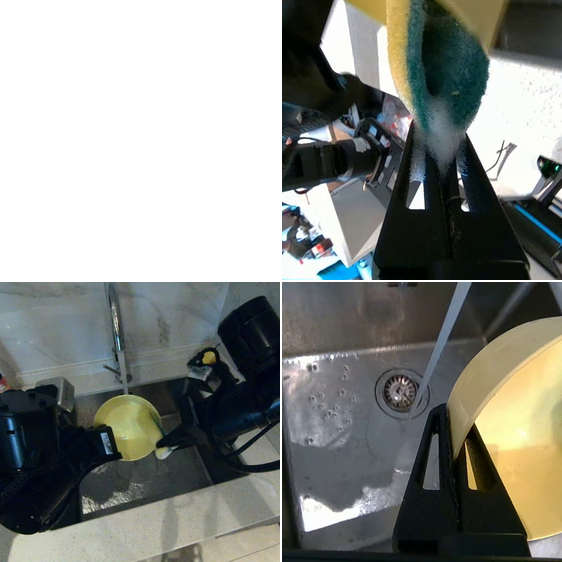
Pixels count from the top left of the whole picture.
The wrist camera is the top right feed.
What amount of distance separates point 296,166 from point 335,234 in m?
1.329

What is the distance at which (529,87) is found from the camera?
0.290 metres

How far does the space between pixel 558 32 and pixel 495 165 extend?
892mm

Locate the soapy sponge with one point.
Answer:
(441, 69)

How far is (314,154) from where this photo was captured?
1.607 feet

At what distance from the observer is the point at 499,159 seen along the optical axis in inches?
48.61

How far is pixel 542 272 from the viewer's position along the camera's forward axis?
0.447 m

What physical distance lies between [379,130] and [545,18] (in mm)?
371

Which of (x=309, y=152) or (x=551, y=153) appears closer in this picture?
(x=551, y=153)

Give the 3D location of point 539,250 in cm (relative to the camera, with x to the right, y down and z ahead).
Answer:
(19.6, 18.5, 49.3)

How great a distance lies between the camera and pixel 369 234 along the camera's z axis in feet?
5.956

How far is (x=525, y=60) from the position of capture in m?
0.284

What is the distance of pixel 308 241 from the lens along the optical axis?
5.800 feet

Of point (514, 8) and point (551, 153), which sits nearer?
point (551, 153)

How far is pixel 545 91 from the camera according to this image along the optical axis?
0.280 metres

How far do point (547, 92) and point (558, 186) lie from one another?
2.502ft

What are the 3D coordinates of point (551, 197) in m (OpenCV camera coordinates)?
(0.408, 0.182, 0.928)
